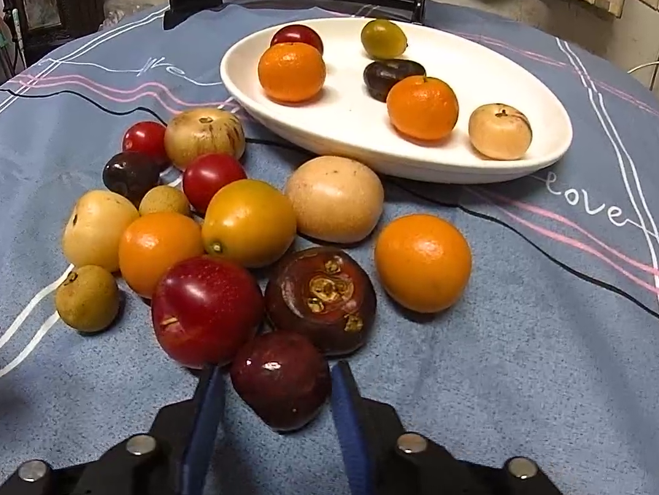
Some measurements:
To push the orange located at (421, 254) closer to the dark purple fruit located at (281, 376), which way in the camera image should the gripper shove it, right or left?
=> left
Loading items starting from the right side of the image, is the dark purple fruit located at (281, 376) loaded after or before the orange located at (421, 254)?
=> after
